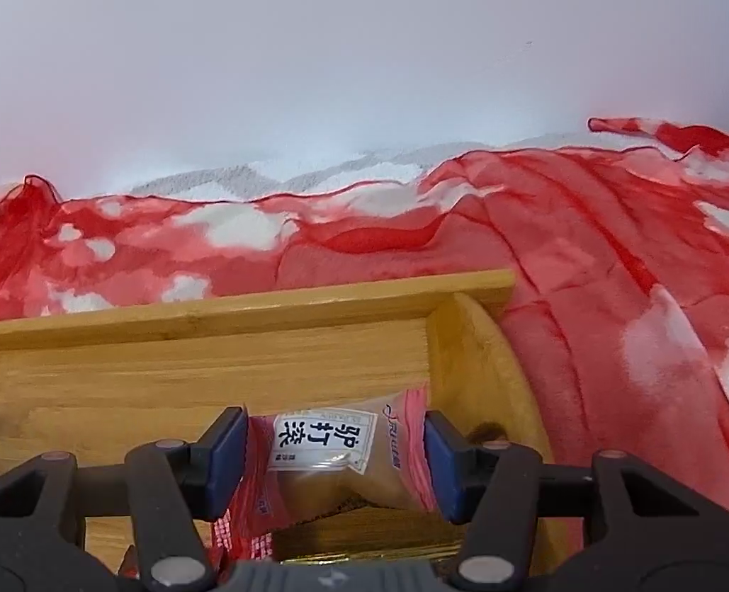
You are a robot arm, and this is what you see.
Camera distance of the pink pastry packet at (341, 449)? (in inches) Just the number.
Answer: 5.1
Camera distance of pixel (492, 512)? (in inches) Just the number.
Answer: 2.9
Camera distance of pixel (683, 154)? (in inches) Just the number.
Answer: 14.8
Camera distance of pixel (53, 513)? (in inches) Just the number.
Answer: 2.5
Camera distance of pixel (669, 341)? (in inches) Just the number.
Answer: 8.2
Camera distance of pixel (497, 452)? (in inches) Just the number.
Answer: 3.8
